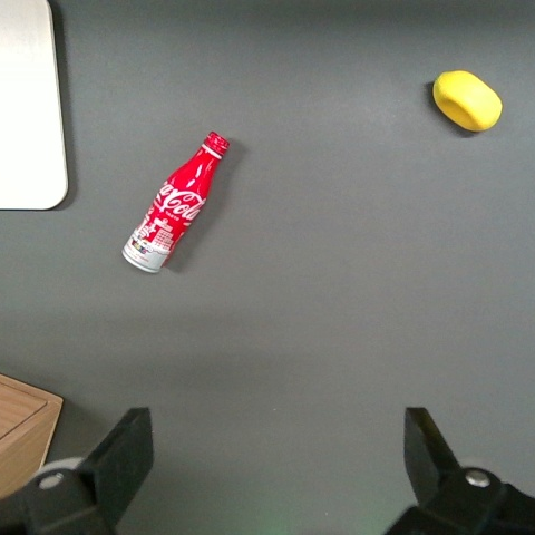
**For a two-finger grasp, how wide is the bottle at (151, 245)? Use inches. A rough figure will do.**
The bottle at (151, 245): about 2 in.

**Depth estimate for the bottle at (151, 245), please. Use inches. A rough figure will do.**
Around 20 in.

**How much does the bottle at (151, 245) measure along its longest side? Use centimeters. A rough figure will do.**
Estimated 19 cm.

